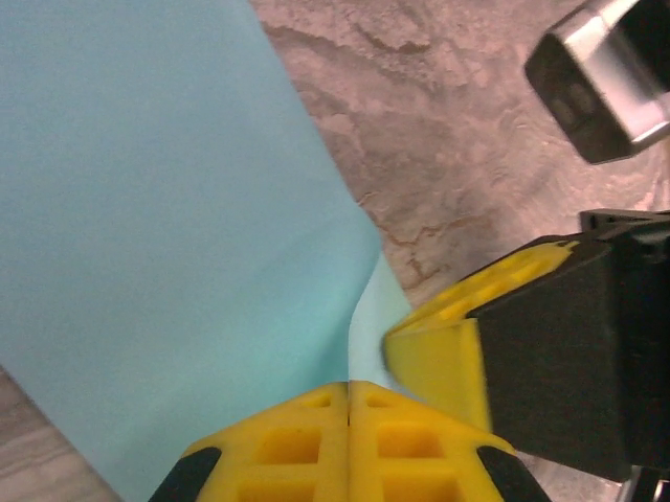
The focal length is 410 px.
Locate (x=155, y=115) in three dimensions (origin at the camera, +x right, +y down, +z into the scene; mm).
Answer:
(-46, -34, 102)

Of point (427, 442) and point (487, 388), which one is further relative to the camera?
point (487, 388)

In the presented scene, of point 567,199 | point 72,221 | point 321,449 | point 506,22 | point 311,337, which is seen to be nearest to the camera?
point 321,449

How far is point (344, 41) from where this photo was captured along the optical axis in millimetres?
142

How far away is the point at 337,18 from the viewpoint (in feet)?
0.463

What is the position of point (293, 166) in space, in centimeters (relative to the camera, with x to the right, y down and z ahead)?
(-1.4, -2.6, 12.5)

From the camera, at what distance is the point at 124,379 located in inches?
3.66

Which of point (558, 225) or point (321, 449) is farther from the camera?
point (558, 225)

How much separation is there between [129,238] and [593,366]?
0.116m

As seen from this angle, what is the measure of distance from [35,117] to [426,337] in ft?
0.360

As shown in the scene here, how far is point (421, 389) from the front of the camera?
0.411ft

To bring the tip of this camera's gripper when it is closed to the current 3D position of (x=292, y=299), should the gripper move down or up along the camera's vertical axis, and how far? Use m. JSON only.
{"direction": "up", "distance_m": 0.021}

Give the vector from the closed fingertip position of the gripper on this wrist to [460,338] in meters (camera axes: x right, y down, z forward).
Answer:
(0.030, -0.012, 0.015)

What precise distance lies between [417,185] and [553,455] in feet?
0.320

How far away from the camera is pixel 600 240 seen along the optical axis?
107mm

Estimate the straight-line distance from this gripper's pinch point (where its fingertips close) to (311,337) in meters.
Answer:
0.033

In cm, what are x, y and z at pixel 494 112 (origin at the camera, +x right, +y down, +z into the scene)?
(7.4, -6.7, 19.5)

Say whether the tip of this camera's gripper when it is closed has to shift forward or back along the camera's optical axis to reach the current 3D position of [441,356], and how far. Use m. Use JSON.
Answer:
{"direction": "forward", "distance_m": 0.022}

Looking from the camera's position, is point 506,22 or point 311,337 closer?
point 311,337

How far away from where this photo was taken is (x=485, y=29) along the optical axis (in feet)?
0.647

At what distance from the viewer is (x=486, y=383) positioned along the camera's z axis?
10.8cm

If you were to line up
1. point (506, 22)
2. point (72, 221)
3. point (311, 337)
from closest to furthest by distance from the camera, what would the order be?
point (72, 221), point (311, 337), point (506, 22)

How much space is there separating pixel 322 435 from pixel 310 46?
0.385 ft

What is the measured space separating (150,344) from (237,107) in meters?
0.068

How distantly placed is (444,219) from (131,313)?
0.118 metres

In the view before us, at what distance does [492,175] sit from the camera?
189mm

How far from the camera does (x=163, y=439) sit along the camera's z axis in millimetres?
97
